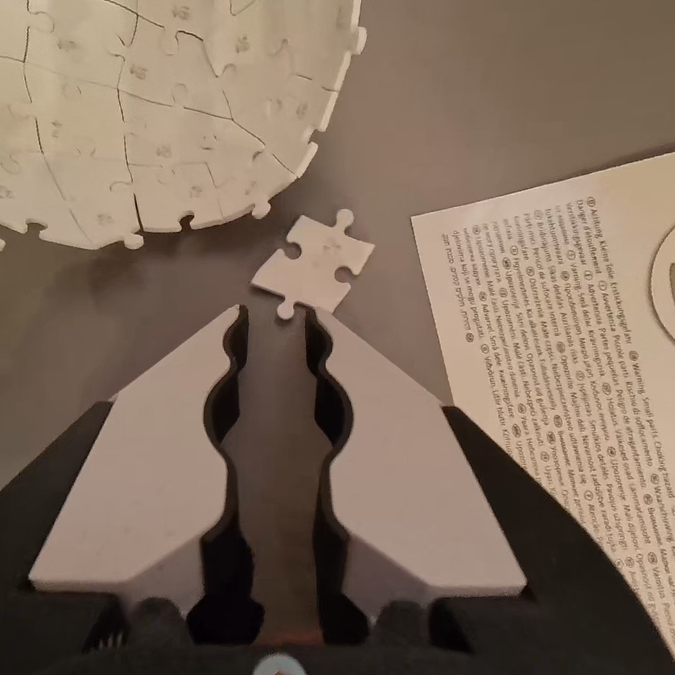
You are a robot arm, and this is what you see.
measured distance the point at (x=84, y=307) to the point at (x=350, y=552) (cm) ... 12.8
the point at (x=603, y=640) depth from viewpoint (cm) ... 6.1
the point at (x=167, y=30) depth (from camera) (cm) ... 14.3
